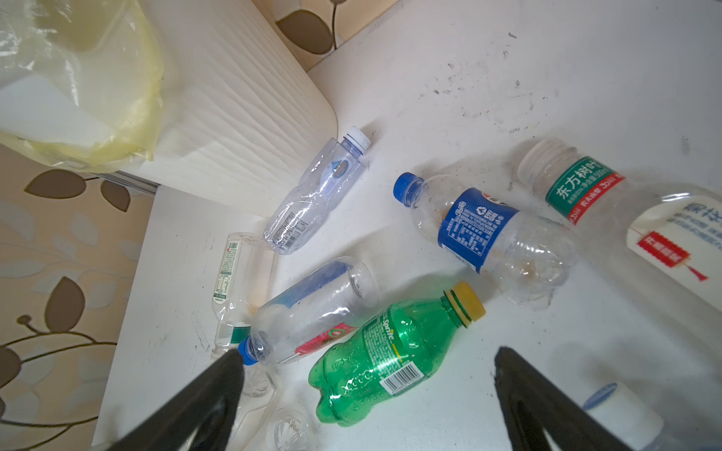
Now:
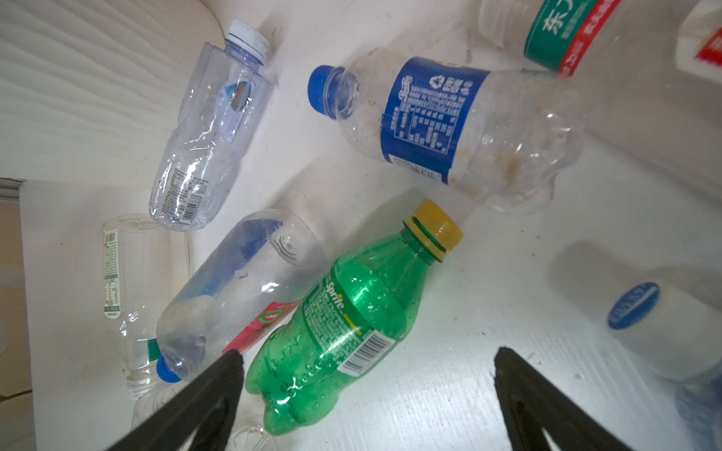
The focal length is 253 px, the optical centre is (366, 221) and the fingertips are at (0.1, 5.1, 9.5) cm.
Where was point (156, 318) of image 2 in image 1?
[243, 312]
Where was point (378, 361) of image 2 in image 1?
[409, 387]
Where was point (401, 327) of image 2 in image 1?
[428, 367]
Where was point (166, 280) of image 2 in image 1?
[252, 285]
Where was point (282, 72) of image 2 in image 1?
[374, 161]
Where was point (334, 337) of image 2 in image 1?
[382, 358]
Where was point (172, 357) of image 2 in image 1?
[258, 343]
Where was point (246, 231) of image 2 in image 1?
[335, 268]
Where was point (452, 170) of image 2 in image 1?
[484, 266]
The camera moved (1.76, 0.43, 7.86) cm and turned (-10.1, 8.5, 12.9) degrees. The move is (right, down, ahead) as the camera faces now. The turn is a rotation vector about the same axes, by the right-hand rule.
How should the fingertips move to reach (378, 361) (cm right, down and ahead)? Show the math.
In image 1: (409, 387)
Lens distortion: small
With the camera's turn undone = (409, 387) rotated by (10.1, -8.5, -12.9) degrees = (397, 319)
Shift in y = 319 - 361 = -42 px
Pixels from centre = 319 - 221 = 98 px
Depth = (focal length * move down - pixels from centre * move ahead) / shift = (253 * 0.43 - 98 * 7.86) / (-42) = (108.79 - 770.28) / (-42) = -661.49 / (-42) = 15.7 cm
Right of the camera ~ 0.8 cm
Down from the camera ~ 8.1 cm
Offset = (right, down, depth) - fingertips = (0.8, 8.1, 15.7) - (0.1, 5.1, 9.5) = (0.7, 3.0, 6.2) cm
If I closed now, would that point be between the fingertips? no
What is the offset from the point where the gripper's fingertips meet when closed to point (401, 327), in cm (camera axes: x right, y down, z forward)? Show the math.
In image 1: (428, 367)
Lens distortion: small, but non-square pixels can throw off triangulation
Depth ~ 14.1 cm
Right of the camera ~ 1.9 cm
Down from the camera ~ 5.6 cm
Offset = (right, down, depth) - fingertips = (1.9, 5.6, 14.1) - (0.1, 5.1, 9.5) = (1.8, 0.5, 4.6) cm
If I closed now, would that point be between the fingertips? no
